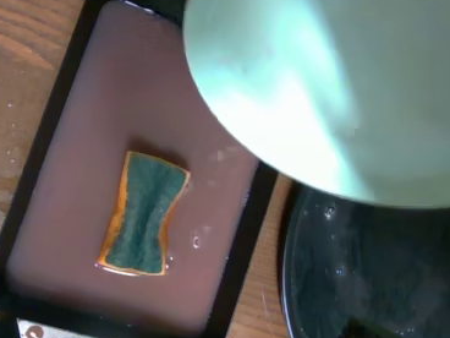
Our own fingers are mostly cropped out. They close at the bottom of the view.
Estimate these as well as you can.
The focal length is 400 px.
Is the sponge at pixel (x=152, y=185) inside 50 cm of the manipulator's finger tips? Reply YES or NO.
YES
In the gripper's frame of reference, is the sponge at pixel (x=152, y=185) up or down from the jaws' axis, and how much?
down: 6.4 cm
